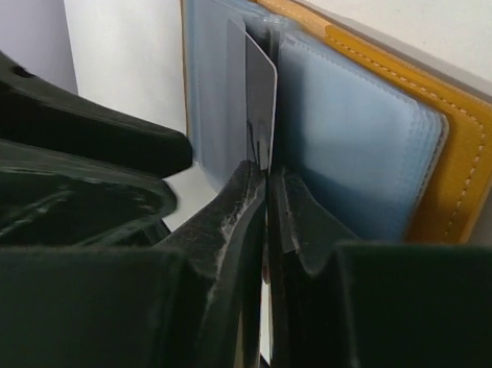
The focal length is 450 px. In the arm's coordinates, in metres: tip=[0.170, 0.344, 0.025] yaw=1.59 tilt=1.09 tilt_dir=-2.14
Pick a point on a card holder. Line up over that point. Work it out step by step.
Card holder: pixel (452, 192)
Going straight down, the gripper lands at: (268, 172)
Offset right in the image ≈ 0.061 m
Offset up in the image ≈ 0.019 m, ignoring height (the point only appears below the landing spot because of the viewpoint)
Image right, in the arm's axes = (cos(yaw), sin(yaw)) = (cos(1.59), sin(1.59)) = (-0.019, 1.000)
Image up, in the arm's axes = (-sin(yaw), cos(yaw)) = (-1.000, -0.019)
Move = offset right × image right + offset up × image up = 0.061 × (-0.019, 1.000) + 0.019 × (-1.000, -0.019) = (-0.020, 0.061) m
Target = tip + move = (0.170, 0.344) + (-0.020, 0.061) = (0.150, 0.405) m
Length of the move = √((-0.020)² + 0.061²) = 0.064 m
Lined up before moving (within 0.02 m)? 0.064 ≥ 0.02, so no
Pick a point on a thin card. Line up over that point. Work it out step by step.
Thin card: pixel (258, 65)
Going straight down, the gripper lands at: (268, 172)
Offset right in the image ≈ -0.013 m
Offset up in the image ≈ 0.033 m
Image right, in the arm's axes = (cos(yaw), sin(yaw)) = (cos(1.59), sin(1.59)) = (-0.019, 1.000)
Image up, in the arm's axes = (-sin(yaw), cos(yaw)) = (-1.000, -0.019)
Move = offset right × image right + offset up × image up = -0.013 × (-0.019, 1.000) + 0.033 × (-1.000, -0.019) = (-0.033, -0.014) m
Target = tip + move = (0.170, 0.344) + (-0.033, -0.014) = (0.137, 0.330) m
Length of the move = √((-0.033)² + (-0.014)²) = 0.036 m
Lined up before moving (within 0.02 m)? 0.036 ≥ 0.02, so no
